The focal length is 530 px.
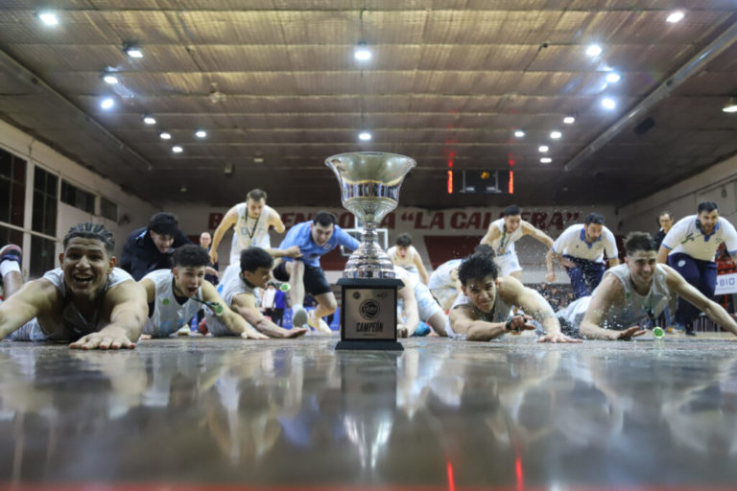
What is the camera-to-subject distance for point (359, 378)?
44.8 inches

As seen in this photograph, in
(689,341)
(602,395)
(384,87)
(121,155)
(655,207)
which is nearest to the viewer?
(602,395)

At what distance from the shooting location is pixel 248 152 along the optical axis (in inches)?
415

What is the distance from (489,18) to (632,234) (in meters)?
3.42

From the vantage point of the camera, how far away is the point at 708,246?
4.94 m

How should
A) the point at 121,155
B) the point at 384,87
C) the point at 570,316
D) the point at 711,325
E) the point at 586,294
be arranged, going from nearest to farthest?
the point at 570,316 → the point at 586,294 → the point at 384,87 → the point at 711,325 → the point at 121,155

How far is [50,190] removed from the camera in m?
10.6

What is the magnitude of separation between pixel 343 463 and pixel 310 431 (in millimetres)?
136

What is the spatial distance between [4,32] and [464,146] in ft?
23.6

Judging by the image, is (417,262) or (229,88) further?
(229,88)

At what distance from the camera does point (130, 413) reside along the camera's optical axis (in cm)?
70

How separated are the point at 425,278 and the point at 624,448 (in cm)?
612

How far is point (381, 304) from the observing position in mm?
2102

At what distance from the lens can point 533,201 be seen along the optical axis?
49.3 feet

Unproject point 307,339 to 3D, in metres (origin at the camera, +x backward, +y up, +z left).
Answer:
(-3.32, -0.59, 0.38)

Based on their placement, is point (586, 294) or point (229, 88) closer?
point (586, 294)

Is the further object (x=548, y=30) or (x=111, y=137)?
(x=111, y=137)

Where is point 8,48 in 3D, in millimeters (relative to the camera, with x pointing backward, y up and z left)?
(-6422, 2391, 4369)

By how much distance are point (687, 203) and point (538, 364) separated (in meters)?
13.2

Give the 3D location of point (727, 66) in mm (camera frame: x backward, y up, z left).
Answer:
(-6738, 2277, -4572)

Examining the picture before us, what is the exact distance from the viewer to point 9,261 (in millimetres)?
4012

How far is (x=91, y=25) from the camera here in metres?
5.79

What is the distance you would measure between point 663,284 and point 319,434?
10.7 feet
